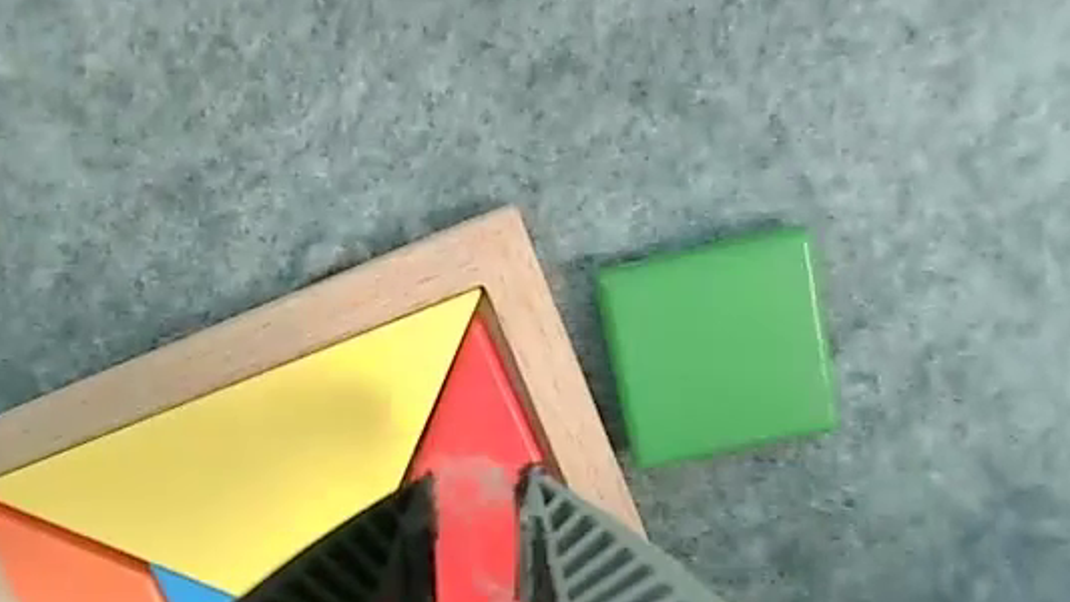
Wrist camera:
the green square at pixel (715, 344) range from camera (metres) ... 0.15
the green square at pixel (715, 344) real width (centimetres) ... 4
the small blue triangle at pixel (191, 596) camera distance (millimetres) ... 166
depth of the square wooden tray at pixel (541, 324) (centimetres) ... 15
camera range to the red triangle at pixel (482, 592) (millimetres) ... 161
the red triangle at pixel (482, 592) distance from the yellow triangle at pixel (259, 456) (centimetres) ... 5
